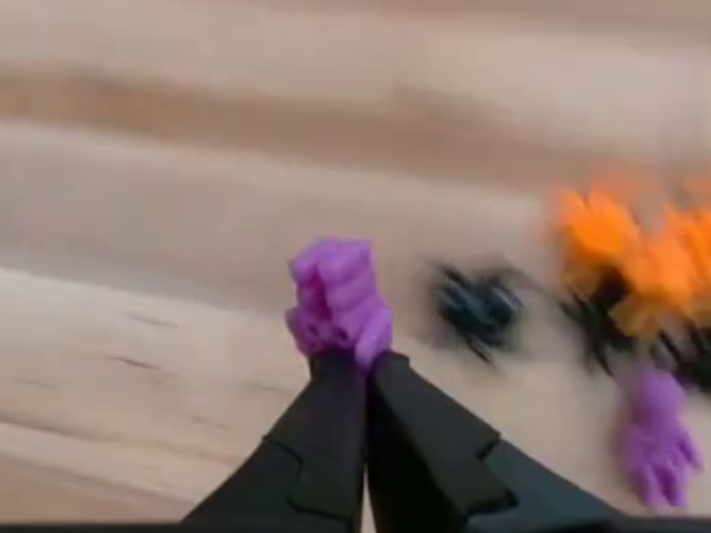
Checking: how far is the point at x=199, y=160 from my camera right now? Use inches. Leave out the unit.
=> 7.5
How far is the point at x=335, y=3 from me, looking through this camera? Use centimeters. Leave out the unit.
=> 18.6
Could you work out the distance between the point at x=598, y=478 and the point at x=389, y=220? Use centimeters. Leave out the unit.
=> 8.8
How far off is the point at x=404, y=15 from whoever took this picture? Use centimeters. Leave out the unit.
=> 18.4
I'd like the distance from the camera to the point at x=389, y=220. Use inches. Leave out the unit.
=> 7.3
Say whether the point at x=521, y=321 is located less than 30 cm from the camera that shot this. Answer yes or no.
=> yes
